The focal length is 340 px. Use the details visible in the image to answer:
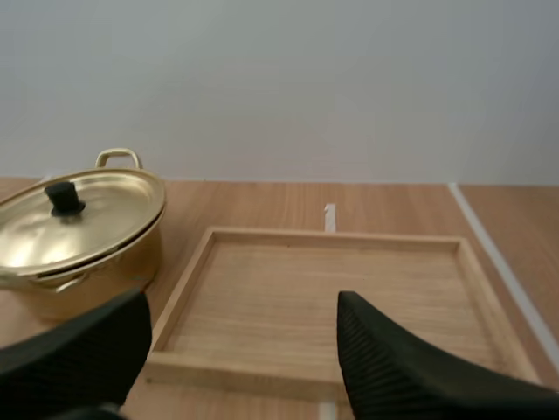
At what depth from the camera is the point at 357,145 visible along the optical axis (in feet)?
1.467

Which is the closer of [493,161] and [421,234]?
[421,234]

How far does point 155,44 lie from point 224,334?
1.146ft

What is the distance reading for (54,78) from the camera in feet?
1.476

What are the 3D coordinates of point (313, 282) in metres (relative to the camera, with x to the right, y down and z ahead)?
(0.028, 0.063, 0.310)

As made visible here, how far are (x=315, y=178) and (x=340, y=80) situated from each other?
135 millimetres

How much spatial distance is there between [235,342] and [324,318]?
0.240 feet

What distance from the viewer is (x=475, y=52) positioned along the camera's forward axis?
1.221 ft

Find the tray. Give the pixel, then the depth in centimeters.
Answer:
[322,298], 29.3 centimeters

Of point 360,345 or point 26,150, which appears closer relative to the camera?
point 360,345

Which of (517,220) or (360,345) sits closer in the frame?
(360,345)

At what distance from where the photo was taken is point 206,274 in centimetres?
32.5

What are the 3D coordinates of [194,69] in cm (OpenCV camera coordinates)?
(-10.9, -17.8, 42.1)

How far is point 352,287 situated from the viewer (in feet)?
0.992

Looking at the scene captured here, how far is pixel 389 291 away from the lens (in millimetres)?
296

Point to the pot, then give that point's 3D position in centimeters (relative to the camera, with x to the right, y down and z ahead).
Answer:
(79, 233), at (-16.7, 1.7, 27.7)

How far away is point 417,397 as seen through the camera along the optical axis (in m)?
0.061

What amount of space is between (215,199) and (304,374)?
285 mm

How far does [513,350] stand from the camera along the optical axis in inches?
8.92
